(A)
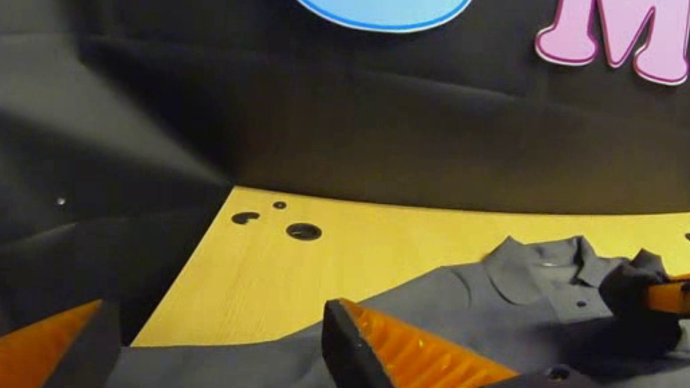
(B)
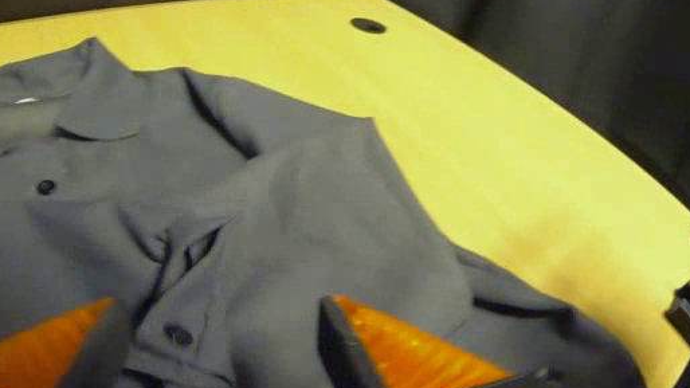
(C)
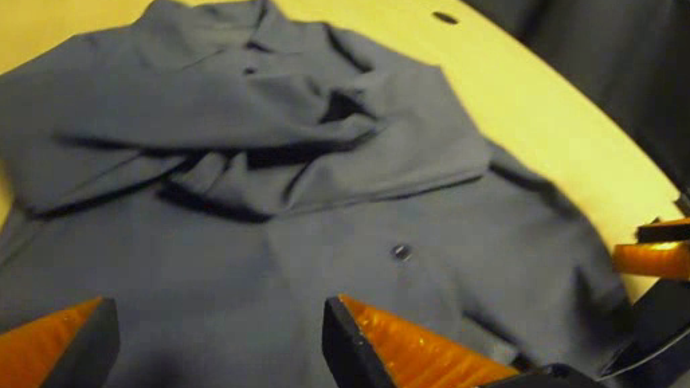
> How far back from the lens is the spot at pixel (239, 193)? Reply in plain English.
27.6 cm from the camera.
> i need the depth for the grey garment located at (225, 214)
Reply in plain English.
Somewhere near 29.3 cm.
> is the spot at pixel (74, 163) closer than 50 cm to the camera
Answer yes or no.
yes
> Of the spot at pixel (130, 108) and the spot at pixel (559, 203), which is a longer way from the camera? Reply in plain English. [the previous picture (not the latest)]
The spot at pixel (559, 203) is more distant.
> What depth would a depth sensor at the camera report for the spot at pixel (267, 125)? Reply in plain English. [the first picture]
65.1 cm or so.
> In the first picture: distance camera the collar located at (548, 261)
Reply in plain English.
The camera is 60.3 cm from the collar located at (548, 261).
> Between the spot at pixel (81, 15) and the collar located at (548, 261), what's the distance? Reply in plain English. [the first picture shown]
Around 82.2 cm, point to point.
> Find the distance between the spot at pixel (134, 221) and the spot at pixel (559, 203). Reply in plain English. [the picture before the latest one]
That's roughly 37.0 cm.
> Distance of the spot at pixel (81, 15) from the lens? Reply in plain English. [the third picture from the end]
The depth is 49.2 cm.
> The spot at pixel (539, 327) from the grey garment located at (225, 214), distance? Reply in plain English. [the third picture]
Somewhere around 24.9 cm.
